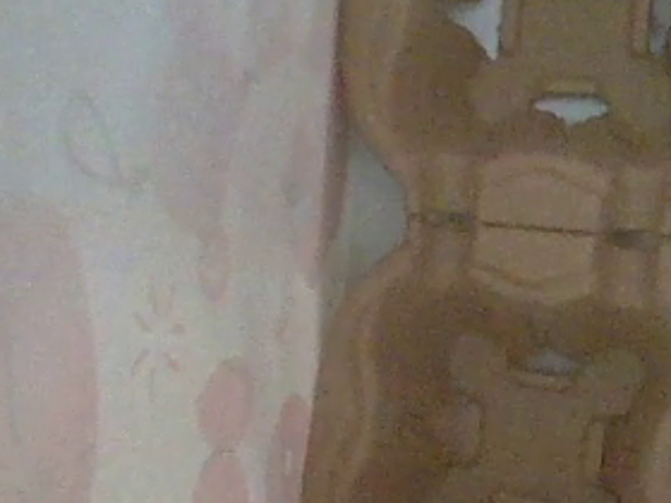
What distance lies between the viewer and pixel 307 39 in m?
0.222

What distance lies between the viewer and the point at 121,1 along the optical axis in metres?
0.133

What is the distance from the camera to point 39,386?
118mm

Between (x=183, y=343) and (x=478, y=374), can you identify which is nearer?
(x=183, y=343)

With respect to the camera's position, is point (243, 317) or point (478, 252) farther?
point (478, 252)

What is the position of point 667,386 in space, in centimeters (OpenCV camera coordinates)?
(8.3, 3.3, 22.7)

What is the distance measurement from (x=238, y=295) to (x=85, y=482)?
2.59 inches

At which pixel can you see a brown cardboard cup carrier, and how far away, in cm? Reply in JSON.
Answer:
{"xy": [535, 405], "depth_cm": 26.7}

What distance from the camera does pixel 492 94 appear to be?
10.99 inches

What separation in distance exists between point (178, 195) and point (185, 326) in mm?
23

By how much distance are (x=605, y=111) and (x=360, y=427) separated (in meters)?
0.112

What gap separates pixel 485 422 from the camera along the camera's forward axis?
0.271 m

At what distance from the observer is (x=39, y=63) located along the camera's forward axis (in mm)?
114

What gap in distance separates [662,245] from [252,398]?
107mm

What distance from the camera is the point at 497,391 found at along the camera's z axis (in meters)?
0.271

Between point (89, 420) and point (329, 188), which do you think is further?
point (329, 188)

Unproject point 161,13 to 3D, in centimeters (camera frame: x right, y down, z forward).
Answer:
(-2.5, -3.4, 14.7)

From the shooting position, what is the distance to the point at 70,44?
0.397 feet
